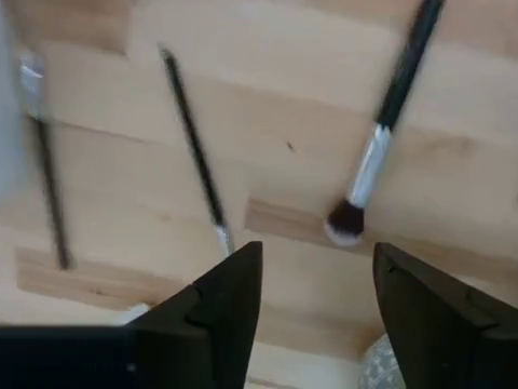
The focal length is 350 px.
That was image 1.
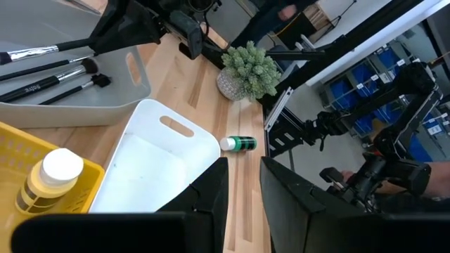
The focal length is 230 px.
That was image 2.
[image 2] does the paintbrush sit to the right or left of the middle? left
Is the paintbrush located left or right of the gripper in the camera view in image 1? right
